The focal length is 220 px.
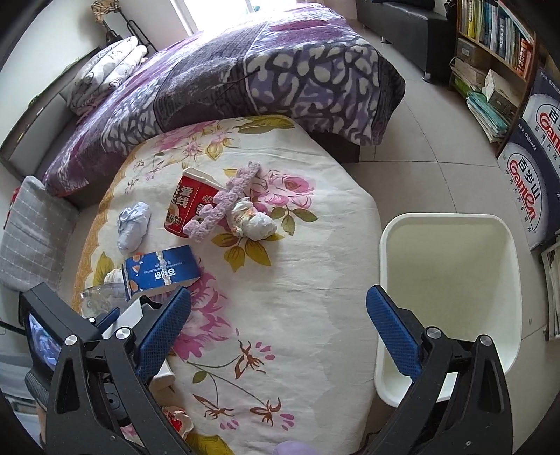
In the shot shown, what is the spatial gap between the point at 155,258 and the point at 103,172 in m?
0.67

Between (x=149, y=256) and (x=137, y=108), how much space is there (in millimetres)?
479

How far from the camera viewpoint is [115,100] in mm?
683

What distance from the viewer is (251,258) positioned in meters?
0.25

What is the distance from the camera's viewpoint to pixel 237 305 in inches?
9.22

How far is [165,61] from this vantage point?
2.340 feet

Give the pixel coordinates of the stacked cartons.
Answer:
(532, 182)

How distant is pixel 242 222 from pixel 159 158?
30.1 centimetres

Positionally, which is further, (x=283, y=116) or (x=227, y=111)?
(x=227, y=111)

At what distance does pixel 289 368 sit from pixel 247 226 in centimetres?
16.0

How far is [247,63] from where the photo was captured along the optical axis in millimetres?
350

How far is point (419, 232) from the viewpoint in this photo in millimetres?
229

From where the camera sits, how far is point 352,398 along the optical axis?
0.16 metres

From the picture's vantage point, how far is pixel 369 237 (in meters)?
0.23

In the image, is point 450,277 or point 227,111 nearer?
point 450,277

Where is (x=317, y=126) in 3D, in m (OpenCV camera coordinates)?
(0.081, -0.222, 0.427)

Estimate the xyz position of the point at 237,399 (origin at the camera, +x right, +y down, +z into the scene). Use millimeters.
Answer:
(-48, 193, 183)

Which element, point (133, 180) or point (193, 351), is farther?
point (133, 180)
